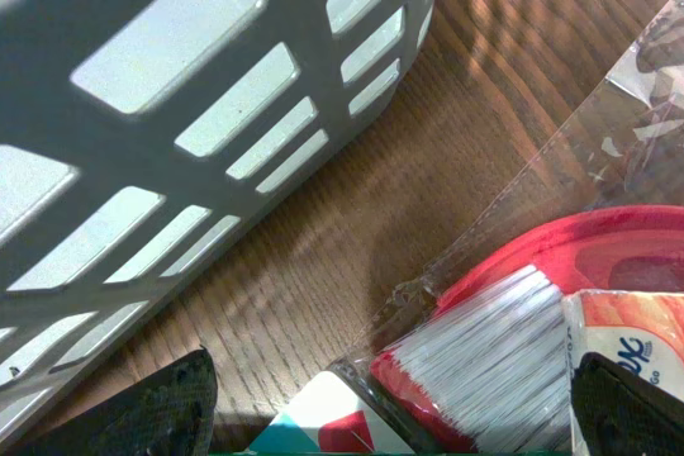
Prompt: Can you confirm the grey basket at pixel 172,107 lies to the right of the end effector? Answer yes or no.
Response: no

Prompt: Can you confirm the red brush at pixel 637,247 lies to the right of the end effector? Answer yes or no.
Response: yes

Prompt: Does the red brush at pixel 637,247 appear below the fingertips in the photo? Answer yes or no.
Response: no

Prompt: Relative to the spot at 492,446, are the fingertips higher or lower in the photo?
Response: higher

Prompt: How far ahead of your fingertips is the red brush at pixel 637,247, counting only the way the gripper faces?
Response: 6.6 cm

